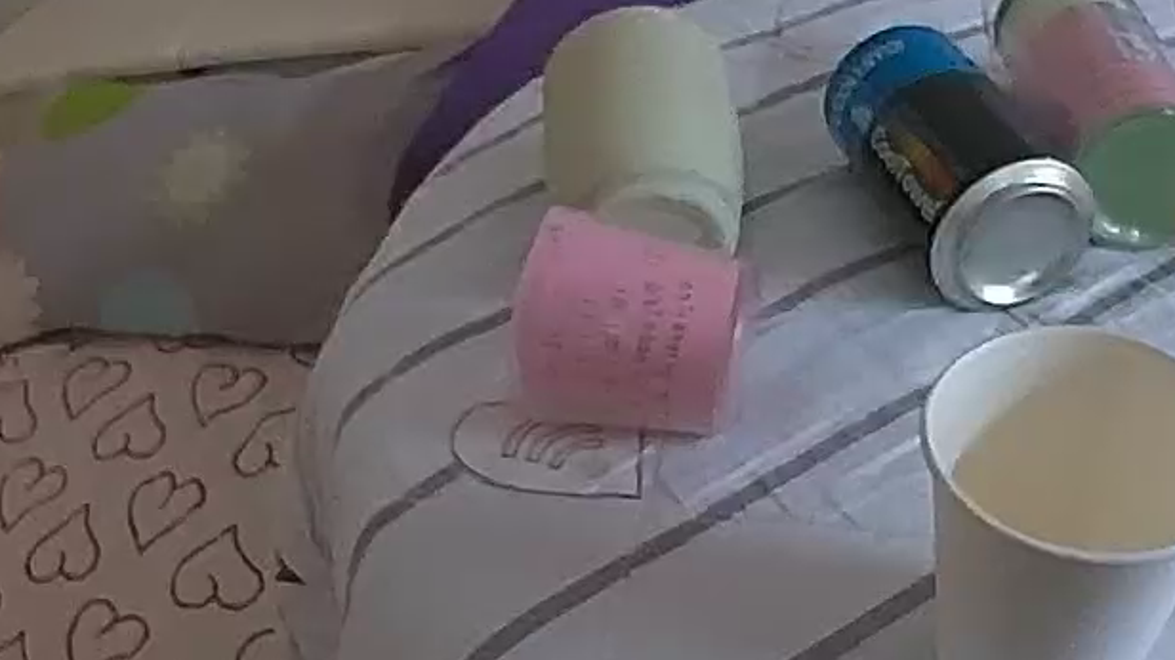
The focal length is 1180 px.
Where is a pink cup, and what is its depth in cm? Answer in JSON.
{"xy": [626, 336], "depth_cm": 34.8}
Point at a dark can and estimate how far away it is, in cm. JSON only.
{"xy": [960, 165], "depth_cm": 38.3}
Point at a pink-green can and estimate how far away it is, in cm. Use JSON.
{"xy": [1122, 107], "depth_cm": 39.7}
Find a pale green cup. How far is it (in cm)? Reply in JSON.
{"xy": [639, 126], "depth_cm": 40.4}
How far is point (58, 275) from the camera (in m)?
1.13
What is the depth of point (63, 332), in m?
1.16
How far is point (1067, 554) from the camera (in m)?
0.23
